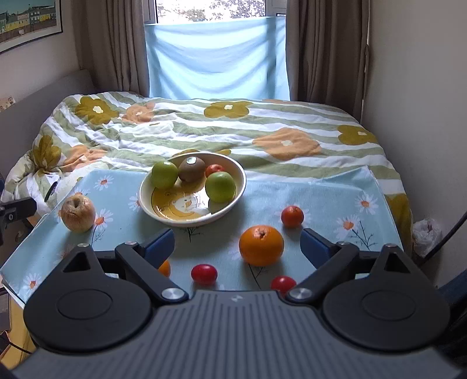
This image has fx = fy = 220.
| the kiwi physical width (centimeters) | 5.3 |
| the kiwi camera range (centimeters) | 42.0 |
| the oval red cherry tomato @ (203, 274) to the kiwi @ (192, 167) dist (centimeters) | 22.0 |
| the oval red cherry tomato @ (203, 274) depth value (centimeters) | 26.0 |
